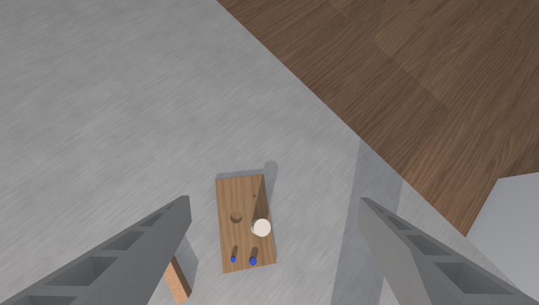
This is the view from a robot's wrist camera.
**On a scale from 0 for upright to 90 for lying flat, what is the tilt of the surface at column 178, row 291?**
90 deg

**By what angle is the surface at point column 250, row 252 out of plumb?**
90 deg

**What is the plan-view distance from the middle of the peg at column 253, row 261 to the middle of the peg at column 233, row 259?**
3 centimeters

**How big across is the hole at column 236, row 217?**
2 centimeters

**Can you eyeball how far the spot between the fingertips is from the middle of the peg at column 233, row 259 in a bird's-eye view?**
7 centimeters

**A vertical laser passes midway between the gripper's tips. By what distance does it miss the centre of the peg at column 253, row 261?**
7 centimeters

